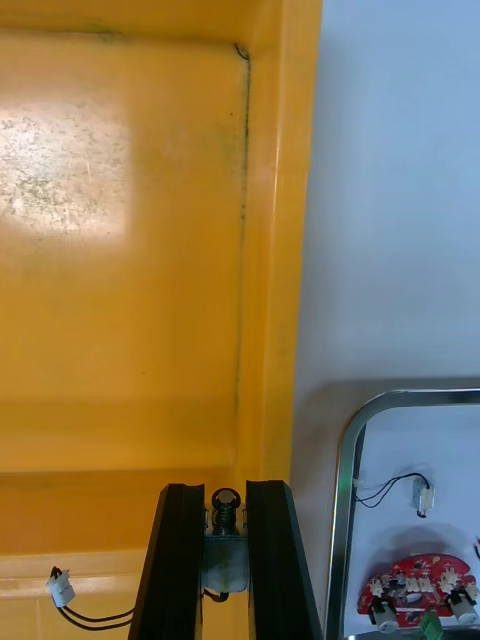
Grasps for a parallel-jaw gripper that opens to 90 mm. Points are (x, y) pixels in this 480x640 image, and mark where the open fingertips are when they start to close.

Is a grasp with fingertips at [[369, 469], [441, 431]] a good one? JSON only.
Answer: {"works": false, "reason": "misses"}

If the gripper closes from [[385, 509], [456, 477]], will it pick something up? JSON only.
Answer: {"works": true}

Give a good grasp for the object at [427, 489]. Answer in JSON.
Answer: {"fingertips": [[399, 498], [441, 490]]}

